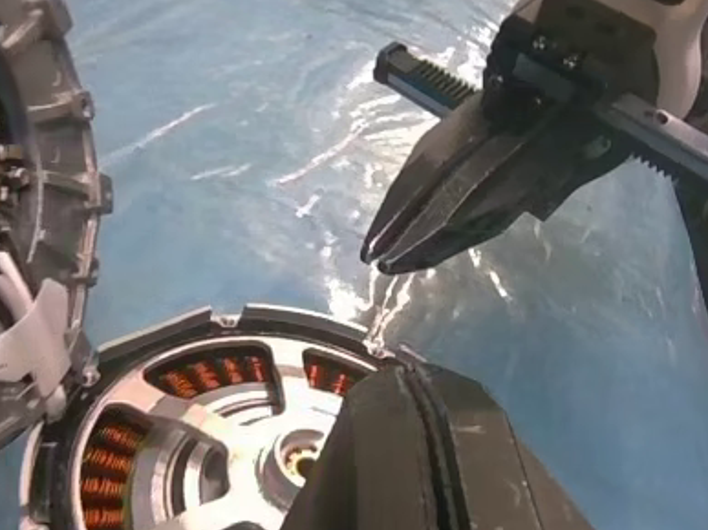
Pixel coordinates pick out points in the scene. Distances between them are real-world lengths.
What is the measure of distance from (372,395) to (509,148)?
5.22 inches

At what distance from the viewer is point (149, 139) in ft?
0.926

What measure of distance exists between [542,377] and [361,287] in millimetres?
65

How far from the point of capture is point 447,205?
188 mm

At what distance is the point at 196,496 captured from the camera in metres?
0.116

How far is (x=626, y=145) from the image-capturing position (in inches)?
8.40

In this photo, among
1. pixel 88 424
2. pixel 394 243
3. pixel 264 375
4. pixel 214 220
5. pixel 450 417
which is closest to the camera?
pixel 450 417

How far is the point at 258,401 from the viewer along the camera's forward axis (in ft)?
0.448

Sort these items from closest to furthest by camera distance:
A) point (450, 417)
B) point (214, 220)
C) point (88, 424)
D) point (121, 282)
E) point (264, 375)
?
point (450, 417) → point (88, 424) → point (264, 375) → point (121, 282) → point (214, 220)

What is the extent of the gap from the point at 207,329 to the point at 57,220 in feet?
0.120

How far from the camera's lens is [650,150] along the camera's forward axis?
207 mm

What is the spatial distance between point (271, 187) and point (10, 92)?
0.159 m

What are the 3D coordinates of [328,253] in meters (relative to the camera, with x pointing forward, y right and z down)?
(0.253, -0.009, -0.003)

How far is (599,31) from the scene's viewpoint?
203 millimetres

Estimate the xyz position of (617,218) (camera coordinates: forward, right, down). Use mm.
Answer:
(358, 127, -22)

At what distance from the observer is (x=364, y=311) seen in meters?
0.231

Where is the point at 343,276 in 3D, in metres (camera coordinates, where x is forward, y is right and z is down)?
(0.244, -0.004, 0.005)

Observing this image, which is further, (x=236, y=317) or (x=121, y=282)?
(x=121, y=282)

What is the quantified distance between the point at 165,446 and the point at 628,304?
0.721 ft

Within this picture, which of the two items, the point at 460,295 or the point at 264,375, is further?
the point at 460,295

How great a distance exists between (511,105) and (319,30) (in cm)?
27.1

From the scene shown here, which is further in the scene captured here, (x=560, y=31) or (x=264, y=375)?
(x=560, y=31)

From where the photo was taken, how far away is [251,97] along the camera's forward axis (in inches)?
13.41
